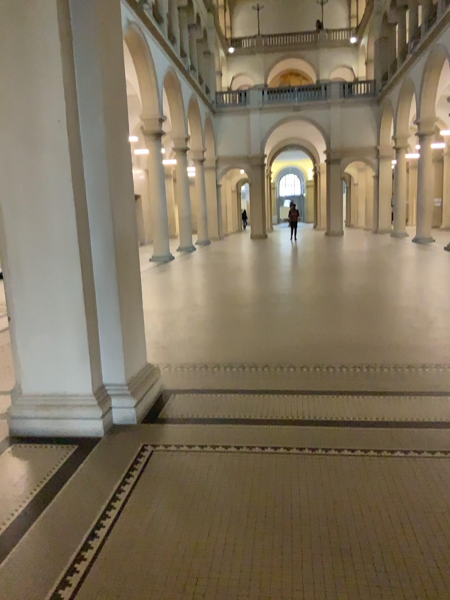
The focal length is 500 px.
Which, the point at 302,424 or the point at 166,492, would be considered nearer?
the point at 166,492

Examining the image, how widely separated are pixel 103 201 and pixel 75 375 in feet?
4.19

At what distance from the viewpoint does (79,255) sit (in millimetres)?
3484

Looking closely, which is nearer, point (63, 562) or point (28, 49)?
point (63, 562)

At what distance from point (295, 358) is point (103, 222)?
2.25m

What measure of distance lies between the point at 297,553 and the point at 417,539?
569mm

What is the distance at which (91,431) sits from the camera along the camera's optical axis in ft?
11.4

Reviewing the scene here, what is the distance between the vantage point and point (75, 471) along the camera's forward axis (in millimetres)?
3012

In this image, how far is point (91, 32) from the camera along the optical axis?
347 cm

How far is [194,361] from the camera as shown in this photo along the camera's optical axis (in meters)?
4.88

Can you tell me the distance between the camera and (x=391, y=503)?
2.57 meters

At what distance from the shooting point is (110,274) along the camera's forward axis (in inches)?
148

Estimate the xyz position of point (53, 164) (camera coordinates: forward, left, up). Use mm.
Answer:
(3336, 1140, 867)

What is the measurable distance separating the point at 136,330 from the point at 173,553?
6.25ft

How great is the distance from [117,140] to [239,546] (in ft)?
9.38

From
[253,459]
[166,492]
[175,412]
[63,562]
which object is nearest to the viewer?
[63,562]

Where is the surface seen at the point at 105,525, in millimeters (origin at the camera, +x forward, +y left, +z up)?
(2480, 591, -1154)

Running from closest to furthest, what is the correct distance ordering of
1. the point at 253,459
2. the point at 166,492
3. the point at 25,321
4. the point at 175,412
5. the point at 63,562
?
the point at 63,562 < the point at 166,492 < the point at 253,459 < the point at 25,321 < the point at 175,412

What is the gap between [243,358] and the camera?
16.0 ft

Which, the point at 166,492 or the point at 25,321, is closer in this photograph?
the point at 166,492

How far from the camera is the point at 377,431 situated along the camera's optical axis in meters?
3.40

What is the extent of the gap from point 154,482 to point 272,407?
1.27 meters

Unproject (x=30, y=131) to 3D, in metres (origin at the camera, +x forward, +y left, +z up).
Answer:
(3.32, 1.29, 1.08)
